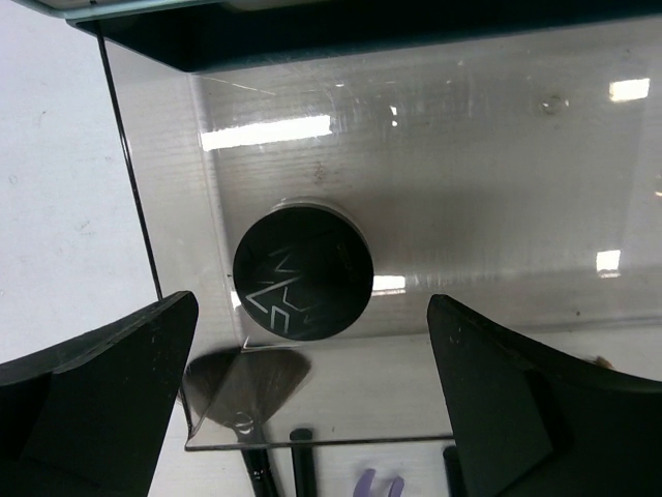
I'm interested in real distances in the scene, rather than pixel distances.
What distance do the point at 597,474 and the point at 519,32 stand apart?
17.4 centimetres

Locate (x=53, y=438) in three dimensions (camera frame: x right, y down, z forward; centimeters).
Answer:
(-5.1, 3.4, 7.4)

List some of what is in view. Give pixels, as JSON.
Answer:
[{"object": "clear drawer", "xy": [497, 155]}]

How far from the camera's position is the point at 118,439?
96 mm

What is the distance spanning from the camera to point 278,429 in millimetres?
237

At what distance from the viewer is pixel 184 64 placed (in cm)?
18.0

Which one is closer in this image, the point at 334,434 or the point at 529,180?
the point at 529,180

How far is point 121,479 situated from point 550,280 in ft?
0.643

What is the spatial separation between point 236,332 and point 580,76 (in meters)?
0.206

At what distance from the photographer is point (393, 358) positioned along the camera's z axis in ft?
0.718

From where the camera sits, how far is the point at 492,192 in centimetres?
19.1

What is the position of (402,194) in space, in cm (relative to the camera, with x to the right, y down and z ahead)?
(3.7, -2.9, 19.4)

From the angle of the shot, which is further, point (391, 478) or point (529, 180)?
point (391, 478)

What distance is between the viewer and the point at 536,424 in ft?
0.243

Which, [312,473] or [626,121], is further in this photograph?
[312,473]

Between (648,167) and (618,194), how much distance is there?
0.054 ft

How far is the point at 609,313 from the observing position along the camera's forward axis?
20.2cm

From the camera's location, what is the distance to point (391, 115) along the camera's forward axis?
185 mm
